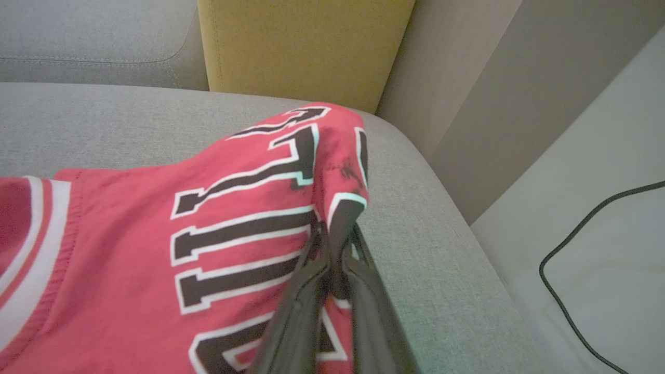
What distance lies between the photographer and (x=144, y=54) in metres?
0.404

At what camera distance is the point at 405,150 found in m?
0.346

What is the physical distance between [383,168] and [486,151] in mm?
211

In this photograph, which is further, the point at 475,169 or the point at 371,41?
the point at 475,169

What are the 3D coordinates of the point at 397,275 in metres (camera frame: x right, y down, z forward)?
(0.050, 0.052, 0.197)

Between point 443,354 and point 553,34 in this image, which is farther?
point 553,34

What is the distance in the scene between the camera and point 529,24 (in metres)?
0.260

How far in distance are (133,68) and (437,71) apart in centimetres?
46.6

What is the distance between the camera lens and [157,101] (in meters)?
0.276

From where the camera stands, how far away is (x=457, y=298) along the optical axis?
0.198m

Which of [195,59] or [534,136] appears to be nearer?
[534,136]

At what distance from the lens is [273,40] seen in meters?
0.350

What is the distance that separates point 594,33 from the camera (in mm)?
272

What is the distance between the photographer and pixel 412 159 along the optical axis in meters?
0.334

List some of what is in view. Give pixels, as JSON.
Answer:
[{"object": "black cable", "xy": [561, 306]}]

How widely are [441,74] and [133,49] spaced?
1.590ft

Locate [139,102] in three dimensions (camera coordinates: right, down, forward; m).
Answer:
(-0.206, -0.113, 0.267)

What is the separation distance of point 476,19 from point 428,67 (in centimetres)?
8.7
